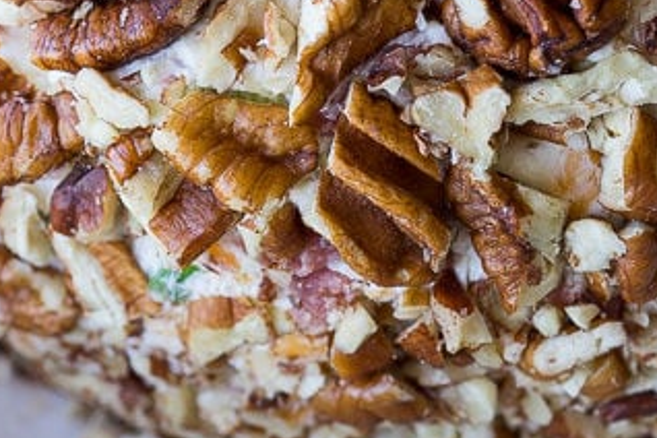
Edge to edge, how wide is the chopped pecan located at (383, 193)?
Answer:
Roughly 11 mm.
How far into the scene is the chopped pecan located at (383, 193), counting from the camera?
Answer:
Around 316 mm.
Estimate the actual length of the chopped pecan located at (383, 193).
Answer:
I'd guess 17 mm.
